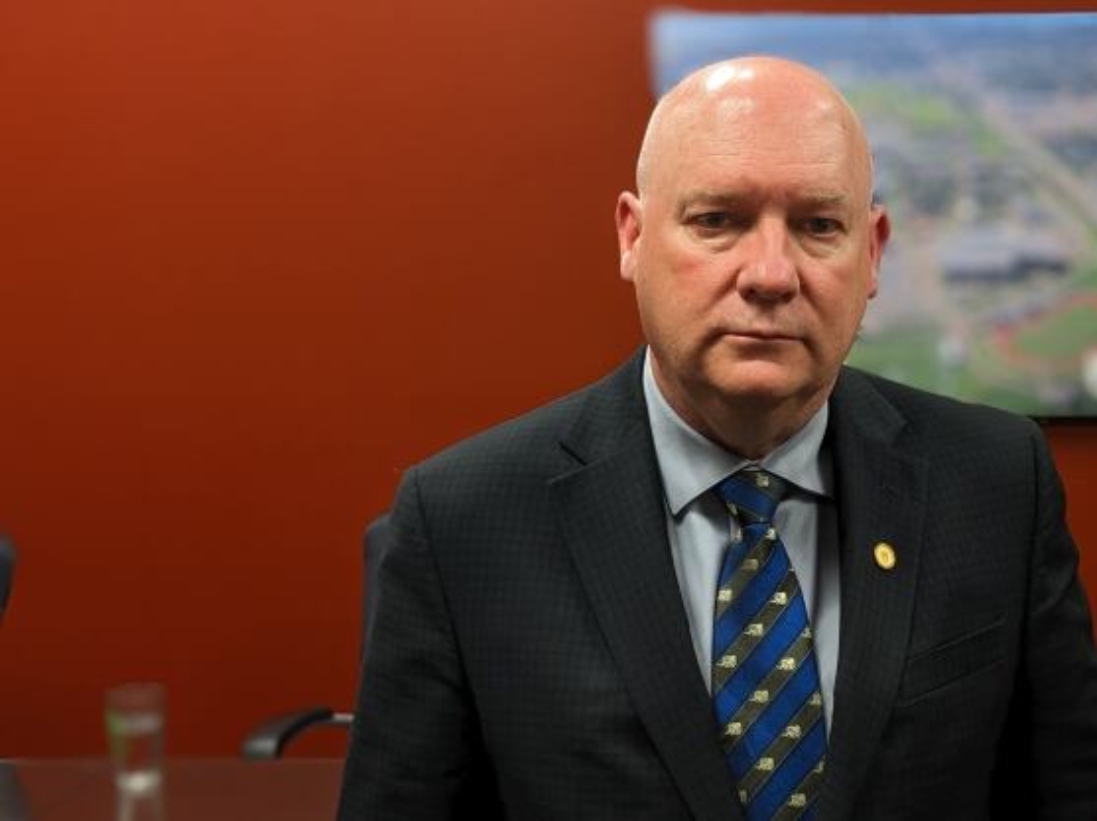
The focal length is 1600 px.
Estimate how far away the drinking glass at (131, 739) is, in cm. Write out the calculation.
Opposite edges: (134, 683), (134, 794)
Physical span ≈ 14.3 cm
Apparent span = 794 − 683 = 111 px
Distance = focal length × physical span ÷ apparent span = 1600 × 14.3 ÷ 111 = 206.1 cm
